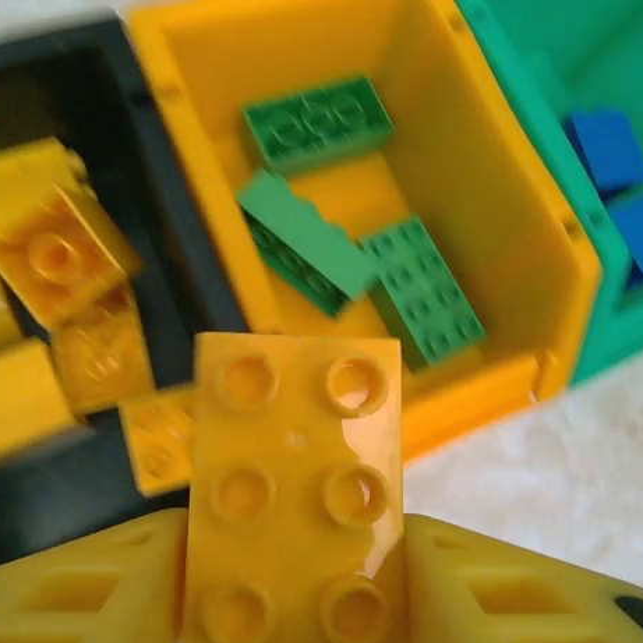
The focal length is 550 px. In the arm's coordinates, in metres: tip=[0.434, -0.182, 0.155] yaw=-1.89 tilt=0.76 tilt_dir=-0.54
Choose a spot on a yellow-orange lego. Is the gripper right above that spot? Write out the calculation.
Yellow-orange lego: at (294, 487)
Going straight down, the gripper lands at: (292, 539)
Gap right in the image ~ -0.003 m
Gap up in the image ~ 0.008 m
Image right, in the arm's axes = (cos(yaw), sin(yaw)) = (cos(-1.89), sin(-1.89)) = (-0.314, -0.949)
Image up, in the arm's axes = (-sin(yaw), cos(yaw)) = (0.949, -0.314)
Move = gap right * image right + gap up * image up = -0.003 * (-0.314, -0.949) + 0.008 * (0.949, -0.314) = (0.009, 0.000) m
Target = tip + move = (0.434, -0.182) + (0.009, 0.000) = (0.443, -0.182) m
Length of the move = sqrt(0.009**2 + 0.000**2) = 0.009 m
Lined up (within 0.02 m)? 0.009 < 0.02, so yes
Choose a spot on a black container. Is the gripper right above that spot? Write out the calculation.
Black container: at (3, 70)
Going straight down, the gripper lands at: (292, 539)
Gap right in the image ~ -0.081 m
Gap up in the image ~ 0.137 m
Image right, in the arm's axes = (cos(yaw), sin(yaw)) = (cos(-1.89), sin(-1.89)) = (-0.314, -0.949)
Image up, in the arm's axes = (-sin(yaw), cos(yaw)) = (0.949, -0.314)
Move = gap right * image right + gap up * image up = -0.081 * (-0.314, -0.949) + 0.137 * (0.949, -0.314) = (0.155, 0.034) m
Target = tip + move = (0.434, -0.182) + (0.155, 0.034) = (0.589, -0.148) m
Length of the move = sqrt(0.155**2 + 0.034**2) = 0.159 m
Lined up (within 0.02 m)? 0.159 >= 0.02, so no
